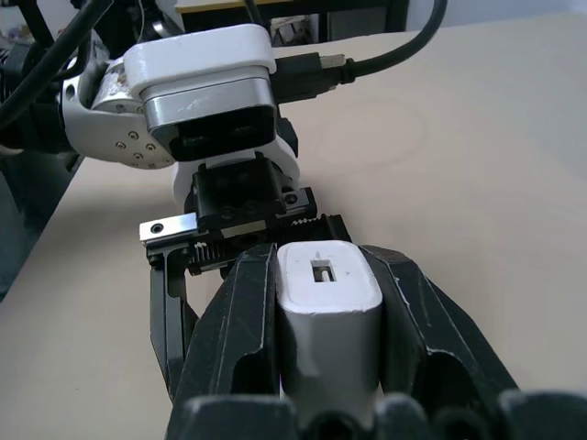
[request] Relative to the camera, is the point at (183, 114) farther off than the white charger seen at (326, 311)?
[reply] yep
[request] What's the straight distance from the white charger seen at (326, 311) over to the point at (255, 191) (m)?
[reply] 0.087
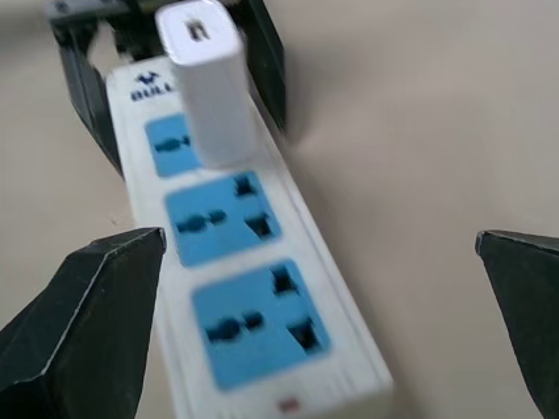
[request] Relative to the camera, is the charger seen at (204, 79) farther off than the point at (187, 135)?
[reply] nope
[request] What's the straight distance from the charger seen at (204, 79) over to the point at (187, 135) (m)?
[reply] 0.046
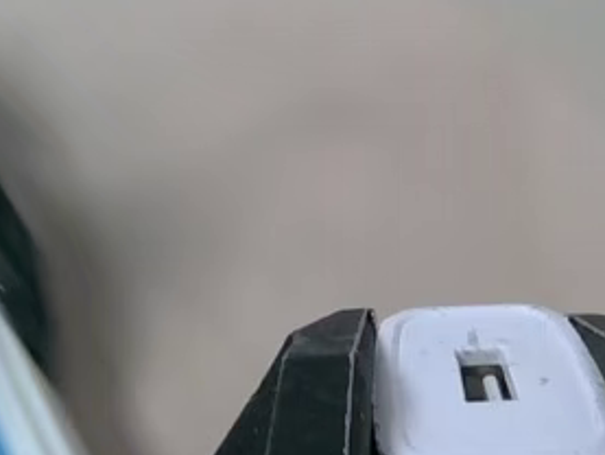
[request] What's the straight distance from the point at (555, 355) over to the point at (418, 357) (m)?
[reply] 0.013
